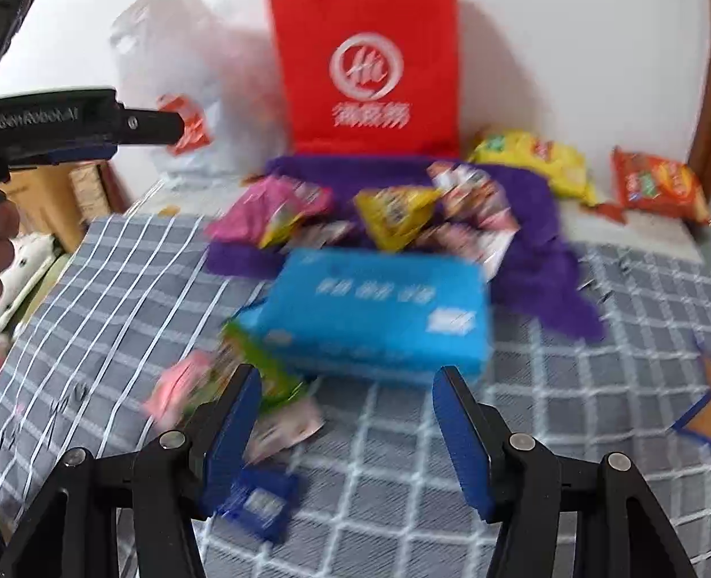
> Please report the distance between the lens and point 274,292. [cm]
25.2 cm.
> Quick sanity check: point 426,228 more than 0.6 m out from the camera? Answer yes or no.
No.
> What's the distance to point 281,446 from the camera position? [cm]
It's roughly 21.4 cm from the lens.
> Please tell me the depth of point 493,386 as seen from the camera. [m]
Around 0.243 m.
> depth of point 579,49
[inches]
Looks like 13.7 in.
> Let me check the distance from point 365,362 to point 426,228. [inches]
That's roughly 6.8 in.
